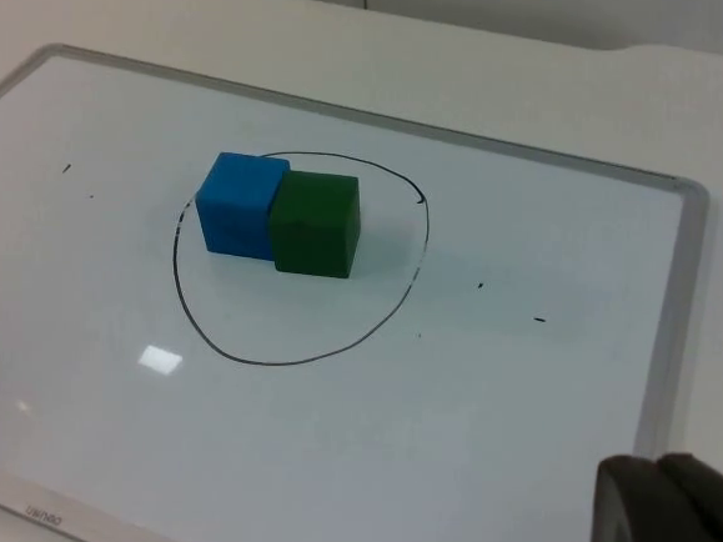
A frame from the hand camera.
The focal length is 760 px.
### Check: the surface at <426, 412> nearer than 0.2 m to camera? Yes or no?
no

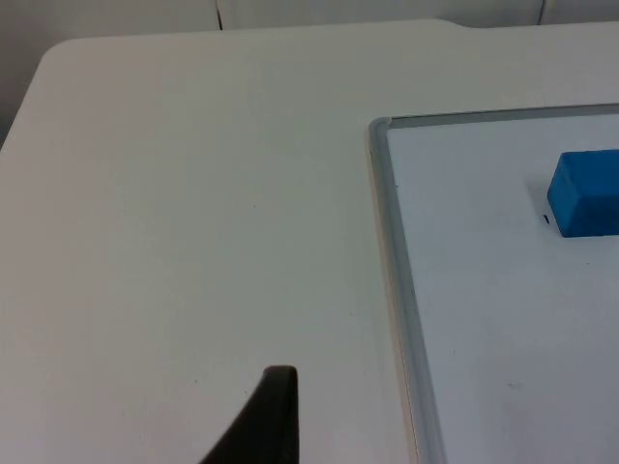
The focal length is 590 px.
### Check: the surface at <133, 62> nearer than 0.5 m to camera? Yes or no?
no

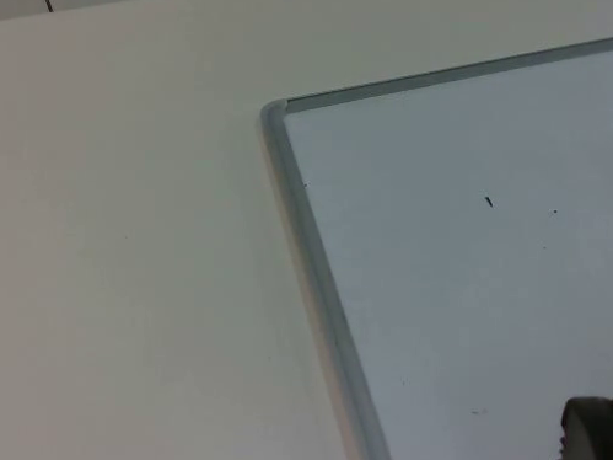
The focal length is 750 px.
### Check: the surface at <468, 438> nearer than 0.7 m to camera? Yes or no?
yes

